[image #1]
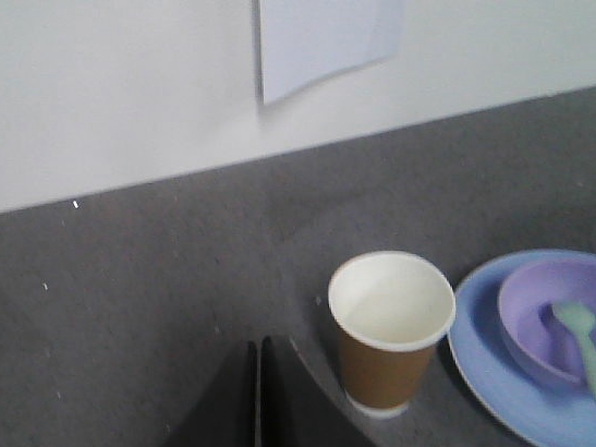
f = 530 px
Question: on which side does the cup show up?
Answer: right

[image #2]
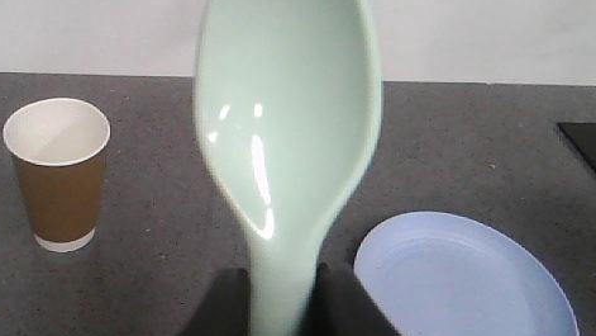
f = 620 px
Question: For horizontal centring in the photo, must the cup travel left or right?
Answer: right

